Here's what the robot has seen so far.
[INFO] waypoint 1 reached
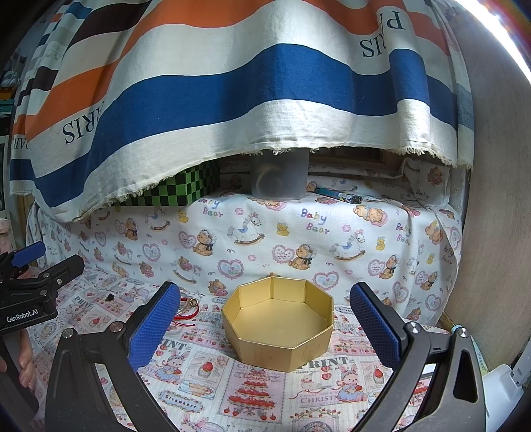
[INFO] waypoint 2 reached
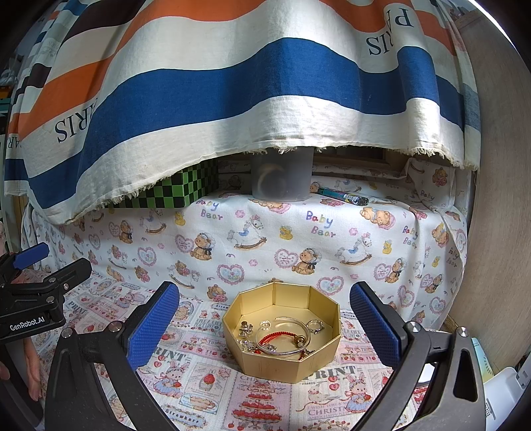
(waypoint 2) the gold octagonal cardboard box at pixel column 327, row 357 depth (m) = 0.16
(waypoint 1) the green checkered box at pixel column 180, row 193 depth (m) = 0.23
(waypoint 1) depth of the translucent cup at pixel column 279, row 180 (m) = 0.25
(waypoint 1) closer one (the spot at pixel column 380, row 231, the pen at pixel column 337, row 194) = spot at pixel column 380, row 231
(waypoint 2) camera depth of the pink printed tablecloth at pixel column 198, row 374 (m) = 0.15
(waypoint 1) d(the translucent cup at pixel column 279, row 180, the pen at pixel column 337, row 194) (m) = 0.08
